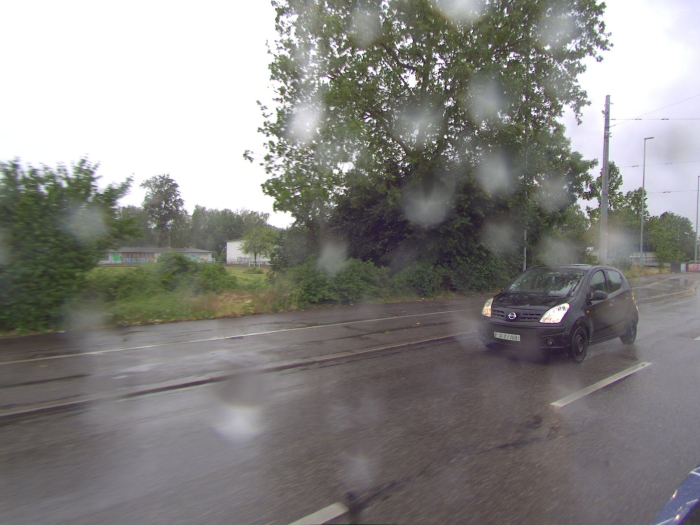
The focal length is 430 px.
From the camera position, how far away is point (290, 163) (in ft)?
38.5

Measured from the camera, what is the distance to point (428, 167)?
51.2 ft

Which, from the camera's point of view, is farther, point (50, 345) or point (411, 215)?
point (411, 215)

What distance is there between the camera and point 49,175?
27.2 ft

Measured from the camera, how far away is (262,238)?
61.0ft

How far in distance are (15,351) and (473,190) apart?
15.7 m

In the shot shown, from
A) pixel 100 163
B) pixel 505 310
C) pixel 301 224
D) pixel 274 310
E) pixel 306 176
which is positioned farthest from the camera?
pixel 301 224

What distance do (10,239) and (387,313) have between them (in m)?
7.96

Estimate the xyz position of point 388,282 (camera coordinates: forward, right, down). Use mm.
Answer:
(14422, 1291, 643)

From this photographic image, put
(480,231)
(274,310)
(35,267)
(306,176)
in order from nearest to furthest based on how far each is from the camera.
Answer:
(35,267), (274,310), (306,176), (480,231)

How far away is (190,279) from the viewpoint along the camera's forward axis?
12609 mm

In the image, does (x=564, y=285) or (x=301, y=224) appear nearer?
(x=564, y=285)

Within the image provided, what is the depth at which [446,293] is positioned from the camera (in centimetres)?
1542

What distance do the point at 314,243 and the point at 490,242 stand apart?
740 centimetres

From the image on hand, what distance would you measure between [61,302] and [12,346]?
3.59 ft

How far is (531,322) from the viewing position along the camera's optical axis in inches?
259

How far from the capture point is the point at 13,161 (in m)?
8.29

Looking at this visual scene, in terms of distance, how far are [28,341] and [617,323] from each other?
395 inches

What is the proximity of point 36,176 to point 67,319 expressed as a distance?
8.71 ft

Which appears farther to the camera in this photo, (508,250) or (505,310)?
(508,250)

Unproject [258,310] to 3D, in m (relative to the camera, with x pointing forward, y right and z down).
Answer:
(10.54, -2.19, 1.12)

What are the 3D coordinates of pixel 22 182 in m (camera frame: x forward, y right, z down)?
(8.34, -6.23, -1.47)

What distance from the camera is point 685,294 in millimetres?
20064
